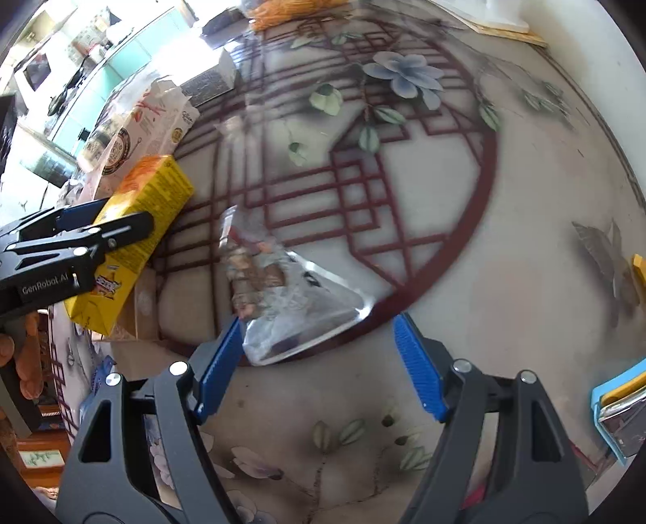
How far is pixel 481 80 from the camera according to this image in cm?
15.2

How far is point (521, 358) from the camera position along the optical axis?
0.100m

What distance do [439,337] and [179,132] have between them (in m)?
0.270

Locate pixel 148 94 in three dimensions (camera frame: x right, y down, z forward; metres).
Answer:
(-0.150, -0.138, 0.142)

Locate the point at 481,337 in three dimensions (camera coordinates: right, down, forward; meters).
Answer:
(0.088, 0.047, 0.110)

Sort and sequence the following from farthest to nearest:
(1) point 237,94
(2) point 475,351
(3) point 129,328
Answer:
(1) point 237,94 → (3) point 129,328 → (2) point 475,351

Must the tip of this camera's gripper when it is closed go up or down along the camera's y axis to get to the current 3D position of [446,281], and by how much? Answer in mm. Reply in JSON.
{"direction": "up", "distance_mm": 21}

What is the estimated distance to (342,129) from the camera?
0.161 m

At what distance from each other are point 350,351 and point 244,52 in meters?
0.354

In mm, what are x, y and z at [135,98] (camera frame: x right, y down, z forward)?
(-343, -284, 292)

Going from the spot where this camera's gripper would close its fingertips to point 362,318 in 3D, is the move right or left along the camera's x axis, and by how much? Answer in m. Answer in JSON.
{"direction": "right", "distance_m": 0.020}

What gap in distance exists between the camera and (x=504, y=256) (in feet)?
0.385

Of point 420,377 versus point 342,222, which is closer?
point 420,377

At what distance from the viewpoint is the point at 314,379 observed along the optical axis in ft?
0.406

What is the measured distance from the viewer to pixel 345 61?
185 mm

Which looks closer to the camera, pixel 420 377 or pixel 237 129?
pixel 420 377

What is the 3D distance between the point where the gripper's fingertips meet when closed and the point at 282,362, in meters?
0.035

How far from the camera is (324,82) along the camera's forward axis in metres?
0.181

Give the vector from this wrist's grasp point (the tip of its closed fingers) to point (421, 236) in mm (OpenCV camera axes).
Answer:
(55, -46, 2)

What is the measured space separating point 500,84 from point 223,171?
26.4 cm

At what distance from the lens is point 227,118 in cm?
19.3

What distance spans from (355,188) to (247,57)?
0.808 ft

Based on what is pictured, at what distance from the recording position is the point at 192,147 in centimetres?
19.4

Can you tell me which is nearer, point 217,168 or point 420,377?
point 420,377

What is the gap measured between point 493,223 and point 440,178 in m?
0.044

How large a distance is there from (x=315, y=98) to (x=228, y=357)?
0.194m

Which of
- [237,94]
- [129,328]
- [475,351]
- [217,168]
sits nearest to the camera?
[475,351]
